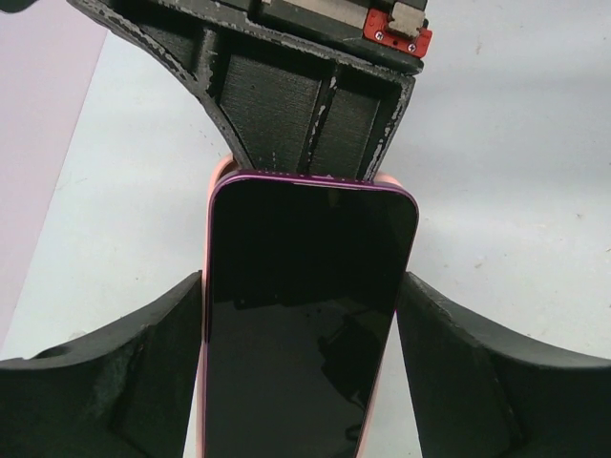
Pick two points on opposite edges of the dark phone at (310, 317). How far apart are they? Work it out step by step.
Real size ≈ 6.7 cm
Edge pixels: (206, 313), (391, 321)
Apparent size = √((391 - 206)² + (321 - 313)²) = 185 px
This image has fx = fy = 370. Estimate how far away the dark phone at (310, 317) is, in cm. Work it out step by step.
Distance = focal length × real size / apparent size = 370 × 6.7 / 185 = 13.4 cm
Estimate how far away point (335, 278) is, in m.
0.13
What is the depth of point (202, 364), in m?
0.13
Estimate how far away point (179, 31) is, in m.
0.11
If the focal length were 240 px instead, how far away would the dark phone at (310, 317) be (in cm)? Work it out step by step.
Distance = focal length × real size / apparent size = 240 × 6.7 / 185 = 8.7 cm
